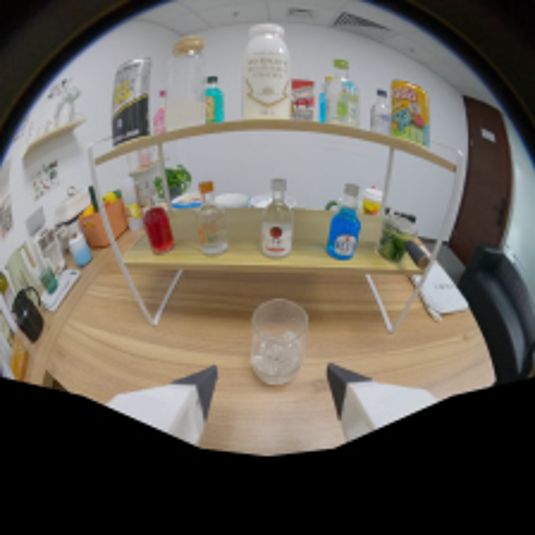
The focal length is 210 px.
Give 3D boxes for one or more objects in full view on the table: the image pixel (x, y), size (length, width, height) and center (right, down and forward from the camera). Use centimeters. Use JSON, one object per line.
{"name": "clear glass cup", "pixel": [280, 326], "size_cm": [7.1, 6.3, 13.4], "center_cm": [1.3, 11.2, 26.2]}

